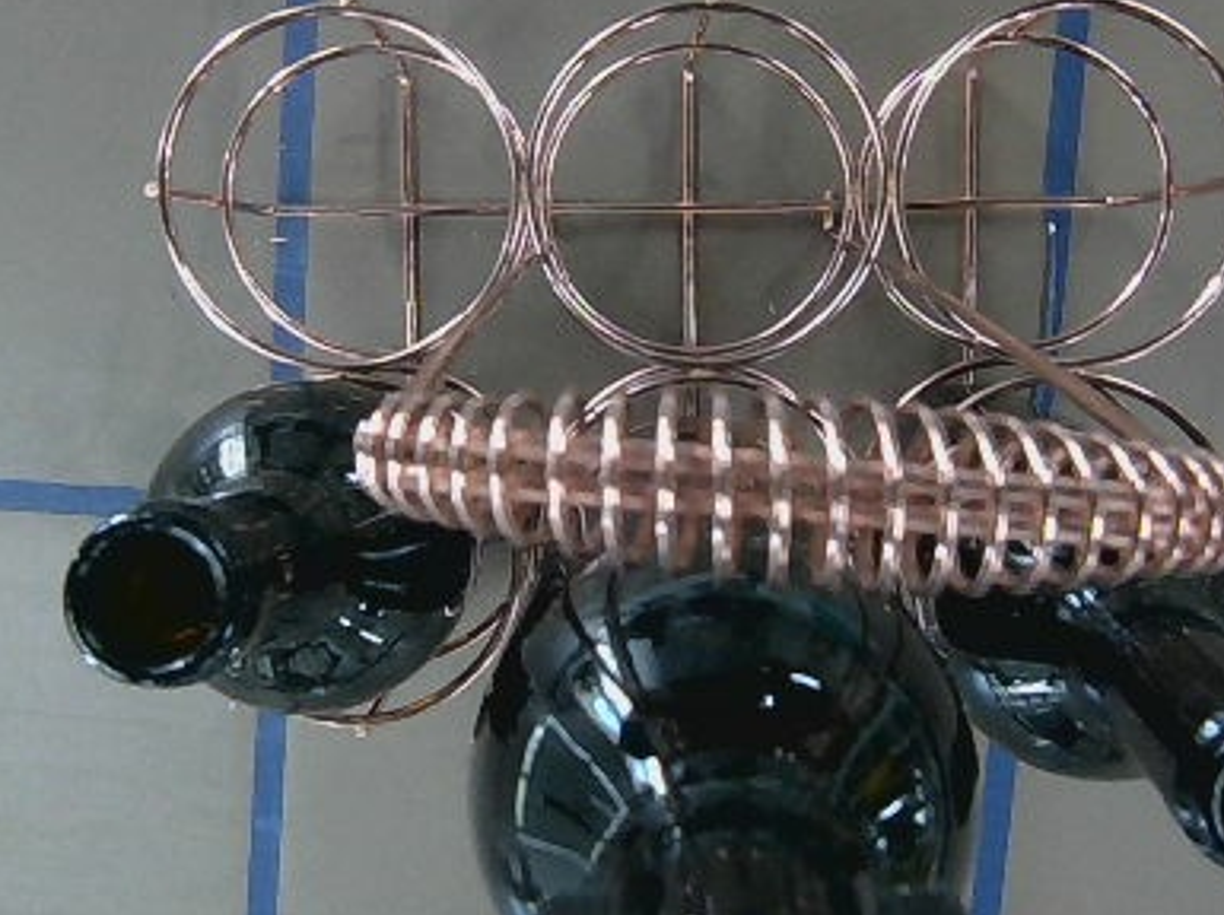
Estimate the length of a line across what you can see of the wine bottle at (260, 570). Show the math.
Physical size ≈ 6.8 cm
Opposite edges: (181, 438), (343, 708)
Size in pixels = sqrt((343 - 181)^2 + (708 - 438)^2) = 315 px
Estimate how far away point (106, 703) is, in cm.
48.2
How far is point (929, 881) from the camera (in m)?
0.196
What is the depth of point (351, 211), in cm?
46.0
